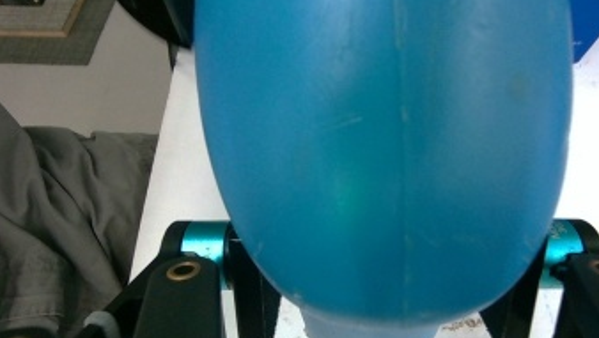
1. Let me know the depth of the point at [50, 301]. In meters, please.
0.311 meters
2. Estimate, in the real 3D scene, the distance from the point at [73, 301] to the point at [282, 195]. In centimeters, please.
36.7 centimeters
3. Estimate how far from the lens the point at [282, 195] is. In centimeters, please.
5.1 centimeters
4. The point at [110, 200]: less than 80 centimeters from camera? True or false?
true
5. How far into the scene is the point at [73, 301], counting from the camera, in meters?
0.343 meters
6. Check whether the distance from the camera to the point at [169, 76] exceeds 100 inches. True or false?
false
